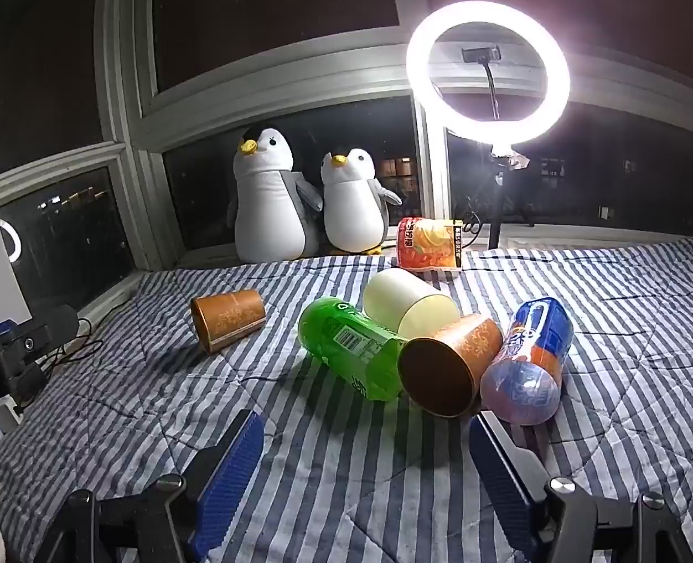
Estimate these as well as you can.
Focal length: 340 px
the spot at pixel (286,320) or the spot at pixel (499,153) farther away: the spot at pixel (499,153)
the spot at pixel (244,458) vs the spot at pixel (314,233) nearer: the spot at pixel (244,458)
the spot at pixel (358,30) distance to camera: 21.3 inches
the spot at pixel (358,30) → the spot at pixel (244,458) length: 28.1 inches
